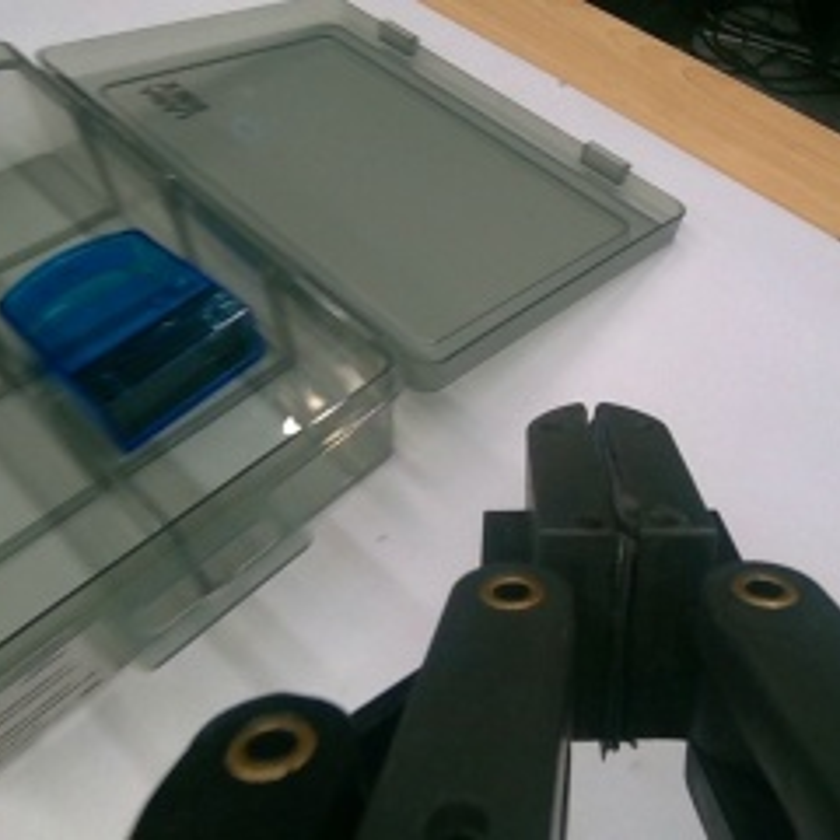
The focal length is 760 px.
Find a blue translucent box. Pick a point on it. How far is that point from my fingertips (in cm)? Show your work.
Where the fingertips would meet: pixel (584, 464), depth ≈ 11.2 cm
Blue translucent box: pixel (134, 330), depth ≈ 21.5 cm
Forward = object depth − fingertip depth = 21.5 − 11.2 = 10.3 cm
Right of the fingertips ≈ -11.9 cm
Down from the fingertips ≈ -3.2 cm
Straight-line distance = √(forward² + right² + down²) = √(10.3² + (-11.9)² + (-3.2)²) = 16.1 cm
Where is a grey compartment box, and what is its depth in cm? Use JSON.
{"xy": [15, 558], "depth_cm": 19.3}
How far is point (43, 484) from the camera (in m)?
0.205
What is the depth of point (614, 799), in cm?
17.4
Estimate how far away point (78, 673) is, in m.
0.164
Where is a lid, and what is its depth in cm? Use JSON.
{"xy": [439, 208], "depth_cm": 28.4}
